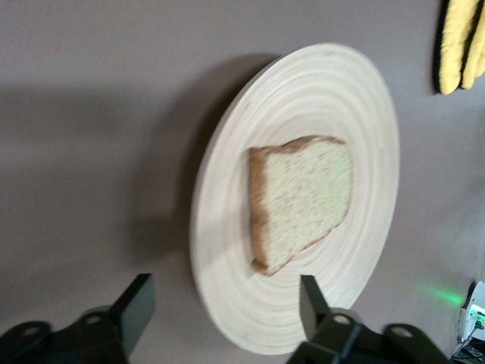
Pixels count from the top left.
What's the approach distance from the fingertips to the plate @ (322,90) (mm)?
approximately 130 millimetres
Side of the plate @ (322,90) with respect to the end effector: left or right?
right
